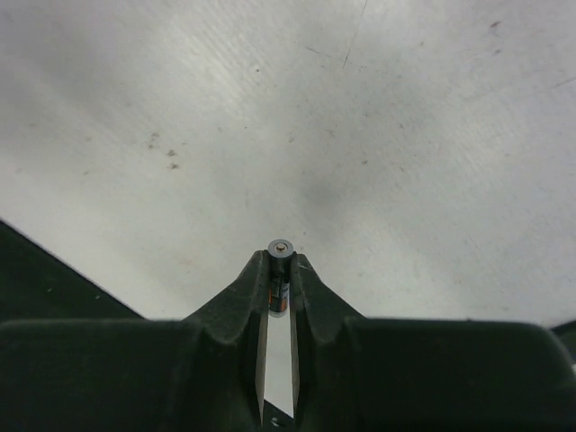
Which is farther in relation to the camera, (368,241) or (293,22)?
(368,241)

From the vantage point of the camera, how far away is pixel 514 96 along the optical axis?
0.16m

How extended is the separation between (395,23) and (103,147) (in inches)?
6.14

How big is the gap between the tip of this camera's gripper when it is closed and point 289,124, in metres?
0.07

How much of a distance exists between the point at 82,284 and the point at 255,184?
0.498 feet

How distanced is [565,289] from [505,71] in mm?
154

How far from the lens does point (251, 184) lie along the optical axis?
195mm

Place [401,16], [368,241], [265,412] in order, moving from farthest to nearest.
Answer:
1. [265,412]
2. [368,241]
3. [401,16]

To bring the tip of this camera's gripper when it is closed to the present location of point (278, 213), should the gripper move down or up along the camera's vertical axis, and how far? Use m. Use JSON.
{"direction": "up", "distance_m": 0.019}

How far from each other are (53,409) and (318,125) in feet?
0.53

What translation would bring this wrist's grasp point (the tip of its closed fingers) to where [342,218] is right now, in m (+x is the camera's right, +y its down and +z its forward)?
(0.035, -0.017, 0.055)

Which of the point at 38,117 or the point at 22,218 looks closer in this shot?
the point at 38,117

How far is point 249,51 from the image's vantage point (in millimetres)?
159

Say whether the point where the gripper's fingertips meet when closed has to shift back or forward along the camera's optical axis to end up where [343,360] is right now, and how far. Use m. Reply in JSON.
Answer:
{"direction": "back", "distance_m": 0.111}

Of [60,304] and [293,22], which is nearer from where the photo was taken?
[293,22]

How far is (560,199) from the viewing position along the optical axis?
19.0 cm

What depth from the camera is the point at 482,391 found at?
30 millimetres

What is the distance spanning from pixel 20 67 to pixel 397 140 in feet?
0.61

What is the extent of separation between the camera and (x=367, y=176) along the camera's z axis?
18.9 cm

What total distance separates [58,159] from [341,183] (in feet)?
0.51

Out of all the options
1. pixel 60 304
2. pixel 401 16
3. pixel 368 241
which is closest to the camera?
pixel 401 16

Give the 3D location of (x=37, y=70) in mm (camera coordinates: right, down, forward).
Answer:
(-120, -69, 169)

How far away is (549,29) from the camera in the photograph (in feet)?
0.48

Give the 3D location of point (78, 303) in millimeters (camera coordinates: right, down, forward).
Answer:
(-152, 65, 258)

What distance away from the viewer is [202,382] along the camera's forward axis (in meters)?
0.04

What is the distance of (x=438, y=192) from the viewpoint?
7.54 inches

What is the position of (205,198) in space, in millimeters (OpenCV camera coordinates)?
(-46, -9, 202)
